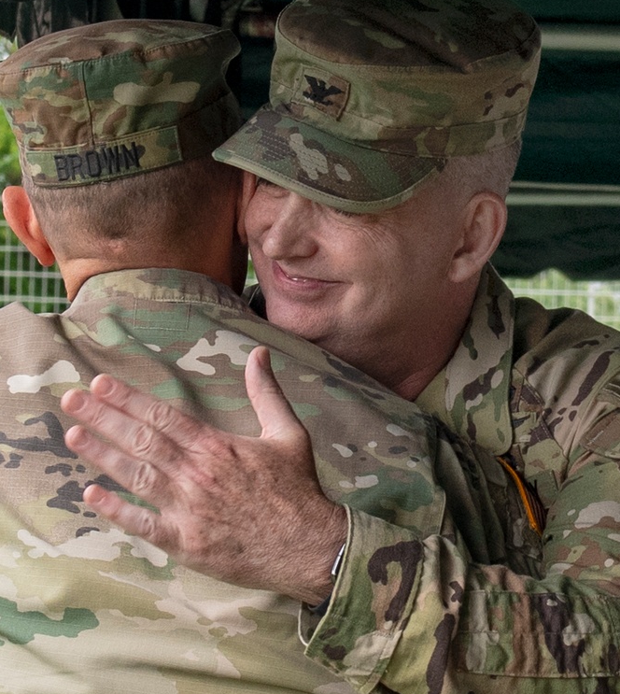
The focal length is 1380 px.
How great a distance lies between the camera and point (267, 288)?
2230 millimetres

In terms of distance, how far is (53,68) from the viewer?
6.15ft

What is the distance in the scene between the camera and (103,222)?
6.10 ft

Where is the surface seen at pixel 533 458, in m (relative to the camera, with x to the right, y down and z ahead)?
(0.33, 0.16, 2.01)

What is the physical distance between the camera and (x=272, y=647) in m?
1.57

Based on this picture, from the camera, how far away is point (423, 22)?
2228 mm

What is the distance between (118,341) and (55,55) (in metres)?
0.46

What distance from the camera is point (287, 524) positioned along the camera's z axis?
1.48m

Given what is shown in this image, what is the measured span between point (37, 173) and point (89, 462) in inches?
21.3

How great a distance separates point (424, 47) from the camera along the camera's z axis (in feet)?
7.21

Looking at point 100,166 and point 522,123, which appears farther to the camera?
point 522,123

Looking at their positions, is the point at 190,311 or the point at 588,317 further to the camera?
the point at 588,317

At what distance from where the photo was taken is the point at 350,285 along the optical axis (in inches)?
86.6

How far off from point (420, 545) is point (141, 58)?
791 millimetres

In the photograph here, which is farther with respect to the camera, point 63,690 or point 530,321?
point 530,321

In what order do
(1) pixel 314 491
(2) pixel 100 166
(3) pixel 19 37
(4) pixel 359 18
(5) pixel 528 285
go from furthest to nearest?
(5) pixel 528 285
(3) pixel 19 37
(4) pixel 359 18
(2) pixel 100 166
(1) pixel 314 491

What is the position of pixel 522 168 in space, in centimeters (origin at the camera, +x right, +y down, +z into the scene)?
(86, -72, 567)

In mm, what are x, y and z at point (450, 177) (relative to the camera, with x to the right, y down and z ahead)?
(228, -274, 2264)

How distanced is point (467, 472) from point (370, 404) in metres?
0.21

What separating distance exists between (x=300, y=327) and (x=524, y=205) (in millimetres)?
4390

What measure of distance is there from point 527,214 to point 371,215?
4.40m

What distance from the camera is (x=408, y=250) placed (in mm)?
2238

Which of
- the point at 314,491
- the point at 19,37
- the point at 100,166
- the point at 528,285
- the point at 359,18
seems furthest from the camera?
the point at 528,285
